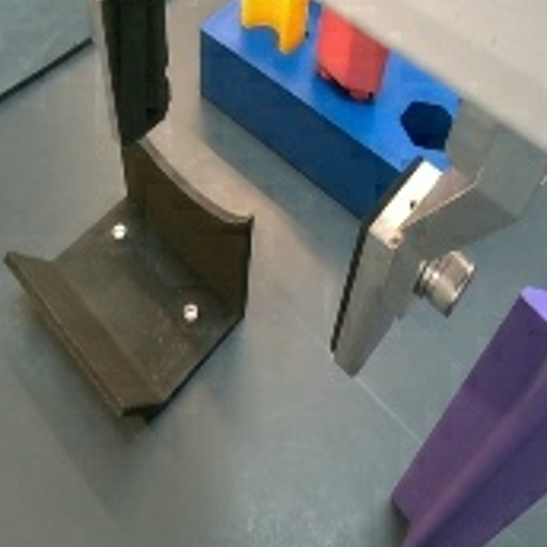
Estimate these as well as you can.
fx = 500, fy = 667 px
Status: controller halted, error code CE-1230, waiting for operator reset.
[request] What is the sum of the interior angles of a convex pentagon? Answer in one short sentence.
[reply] The interior angles add up to 540 degrees.
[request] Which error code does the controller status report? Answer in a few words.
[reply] Error code CE-1230
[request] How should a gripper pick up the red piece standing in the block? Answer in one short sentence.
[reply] Grip it firmly by its sides and lift it straight up.
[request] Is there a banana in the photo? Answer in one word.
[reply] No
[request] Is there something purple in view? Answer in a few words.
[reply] Yes, at the lower right.
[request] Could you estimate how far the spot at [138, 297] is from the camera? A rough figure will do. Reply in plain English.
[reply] 33 centimeters, roughly.
